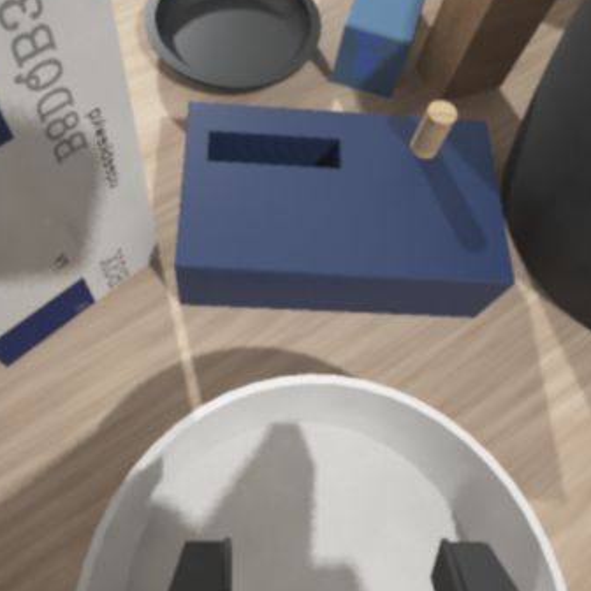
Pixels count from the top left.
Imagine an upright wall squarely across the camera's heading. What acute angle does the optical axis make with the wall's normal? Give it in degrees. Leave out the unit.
66
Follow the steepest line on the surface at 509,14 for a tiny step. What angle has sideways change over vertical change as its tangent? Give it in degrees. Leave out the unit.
0
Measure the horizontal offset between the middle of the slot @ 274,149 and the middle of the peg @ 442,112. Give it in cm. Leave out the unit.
4.9
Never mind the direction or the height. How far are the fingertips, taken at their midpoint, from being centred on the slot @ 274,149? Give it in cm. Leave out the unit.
11.7
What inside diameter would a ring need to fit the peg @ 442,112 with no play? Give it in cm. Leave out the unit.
0.9
